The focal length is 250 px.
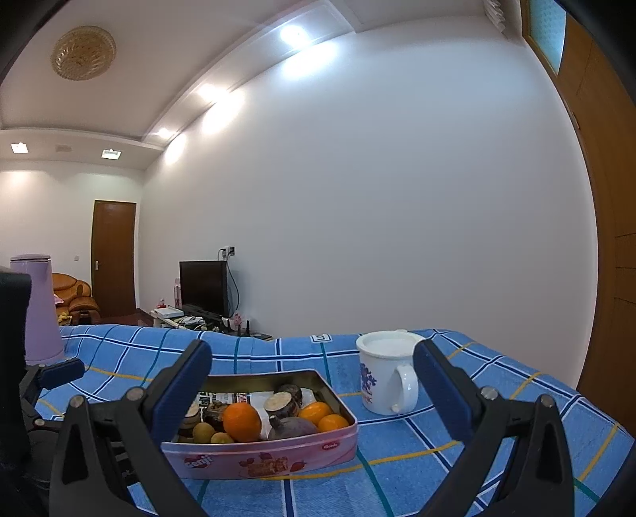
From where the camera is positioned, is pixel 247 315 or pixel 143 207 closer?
pixel 247 315

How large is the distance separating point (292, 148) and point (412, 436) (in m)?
1.725

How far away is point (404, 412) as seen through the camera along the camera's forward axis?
0.777 feet

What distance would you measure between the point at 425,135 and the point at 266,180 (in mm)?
1156

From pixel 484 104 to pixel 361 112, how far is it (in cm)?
75.6

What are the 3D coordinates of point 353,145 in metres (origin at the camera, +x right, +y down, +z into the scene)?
(0.257, -0.751, 1.292)

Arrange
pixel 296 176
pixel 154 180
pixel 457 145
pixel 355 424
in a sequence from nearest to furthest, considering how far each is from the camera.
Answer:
pixel 355 424 → pixel 457 145 → pixel 296 176 → pixel 154 180

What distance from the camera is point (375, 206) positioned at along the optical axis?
123.8cm

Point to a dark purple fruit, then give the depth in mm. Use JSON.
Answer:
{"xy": [292, 428], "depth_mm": 194}

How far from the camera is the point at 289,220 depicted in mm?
1585

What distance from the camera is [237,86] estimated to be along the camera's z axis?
2017 millimetres

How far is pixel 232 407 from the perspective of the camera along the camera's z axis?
0.228m

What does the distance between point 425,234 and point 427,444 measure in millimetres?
1064

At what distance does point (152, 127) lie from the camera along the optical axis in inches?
97.58

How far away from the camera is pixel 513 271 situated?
0.826 metres

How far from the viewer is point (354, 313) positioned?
133.2cm

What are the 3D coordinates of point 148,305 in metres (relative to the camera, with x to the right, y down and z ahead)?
(-2.662, 0.537, 3.357)

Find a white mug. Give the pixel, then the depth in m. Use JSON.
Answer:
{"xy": [384, 372], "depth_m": 0.267}

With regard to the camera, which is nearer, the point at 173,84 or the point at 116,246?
the point at 173,84

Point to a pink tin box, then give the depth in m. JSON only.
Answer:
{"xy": [262, 457], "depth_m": 0.168}

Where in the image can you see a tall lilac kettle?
[38, 308]
